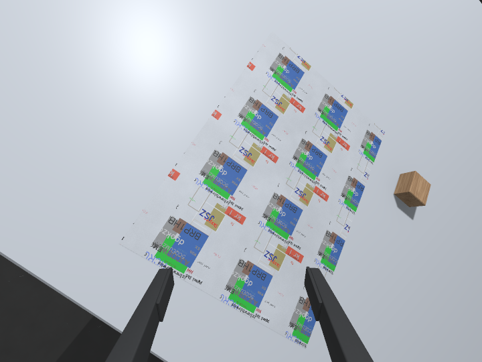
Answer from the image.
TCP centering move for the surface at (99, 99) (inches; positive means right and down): [-4.9, -2.7]
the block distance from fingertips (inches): 12.0
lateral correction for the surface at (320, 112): right
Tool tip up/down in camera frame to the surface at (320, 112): up
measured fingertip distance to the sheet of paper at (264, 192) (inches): 6.0
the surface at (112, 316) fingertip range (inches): 5.6
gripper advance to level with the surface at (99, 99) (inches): 5.5
